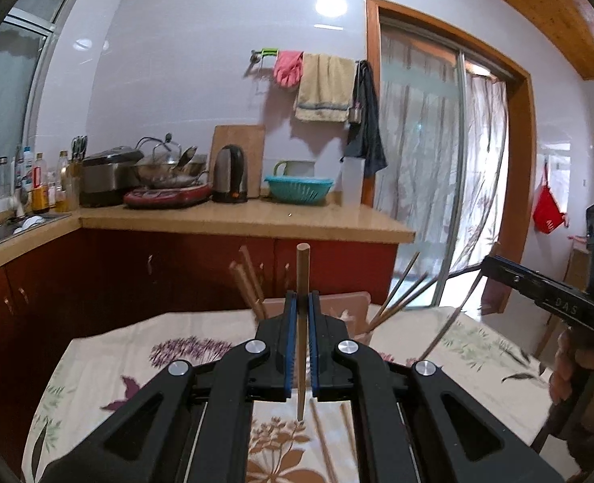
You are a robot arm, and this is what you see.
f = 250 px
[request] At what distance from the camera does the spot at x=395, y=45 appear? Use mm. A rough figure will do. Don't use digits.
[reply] One thousand one hundred eighty-eight millimetres
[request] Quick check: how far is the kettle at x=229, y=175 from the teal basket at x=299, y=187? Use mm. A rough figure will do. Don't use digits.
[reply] Two hundred seventy-five millimetres
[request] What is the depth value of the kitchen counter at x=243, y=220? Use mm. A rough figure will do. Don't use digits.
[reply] Six hundred eighty-one millimetres
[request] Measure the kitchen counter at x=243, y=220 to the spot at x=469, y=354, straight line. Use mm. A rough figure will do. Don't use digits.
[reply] Six hundred seventy-six millimetres
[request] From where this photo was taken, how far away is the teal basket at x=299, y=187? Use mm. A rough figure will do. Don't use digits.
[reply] Nine hundred thirty-nine millimetres
